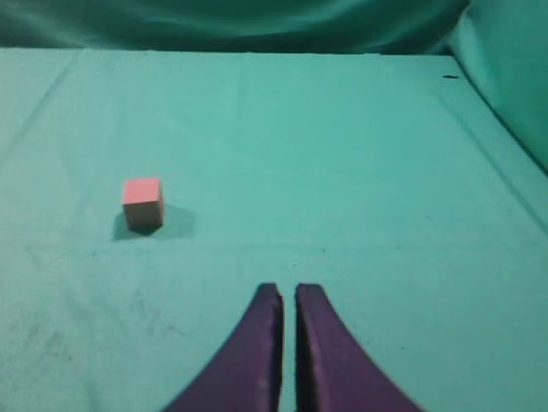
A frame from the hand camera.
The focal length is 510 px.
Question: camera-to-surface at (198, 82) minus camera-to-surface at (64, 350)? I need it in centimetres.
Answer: 29.5 cm.

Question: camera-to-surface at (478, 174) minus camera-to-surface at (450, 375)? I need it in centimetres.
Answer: 16.3 cm.

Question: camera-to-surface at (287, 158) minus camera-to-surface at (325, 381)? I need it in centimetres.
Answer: 45.5 cm.

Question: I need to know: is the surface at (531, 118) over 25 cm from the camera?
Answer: Yes.

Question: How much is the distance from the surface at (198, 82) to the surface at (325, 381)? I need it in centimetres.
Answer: 62.5 cm.

